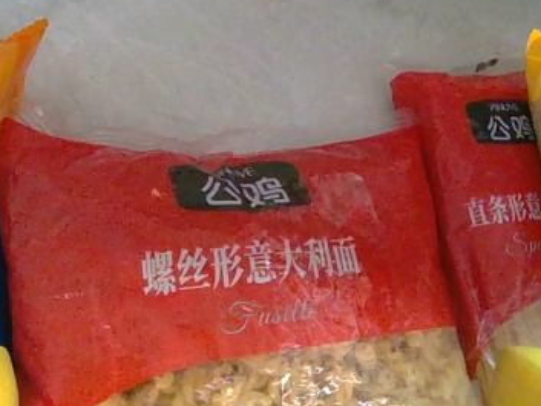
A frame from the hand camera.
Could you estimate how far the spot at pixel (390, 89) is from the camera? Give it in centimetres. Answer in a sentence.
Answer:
The distance from the camera to the spot at pixel (390, 89) is 28.9 centimetres.
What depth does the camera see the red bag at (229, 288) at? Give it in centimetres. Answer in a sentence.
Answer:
As far as I can tell, the red bag at (229, 288) is 19.2 centimetres from the camera.
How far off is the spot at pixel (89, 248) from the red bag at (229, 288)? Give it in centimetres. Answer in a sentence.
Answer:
The spot at pixel (89, 248) lies at a distance from the red bag at (229, 288) of about 4.5 centimetres.
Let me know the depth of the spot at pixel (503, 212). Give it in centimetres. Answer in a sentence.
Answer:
The spot at pixel (503, 212) lies at roughly 24.9 centimetres from the camera.
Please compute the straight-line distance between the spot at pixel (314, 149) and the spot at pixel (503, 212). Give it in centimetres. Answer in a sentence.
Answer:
The segment joining the spot at pixel (314, 149) and the spot at pixel (503, 212) has a length of 8.1 centimetres.
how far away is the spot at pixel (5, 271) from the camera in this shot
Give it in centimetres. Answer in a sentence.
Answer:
The estimated depth of the spot at pixel (5, 271) from the camera is 19.2 centimetres.
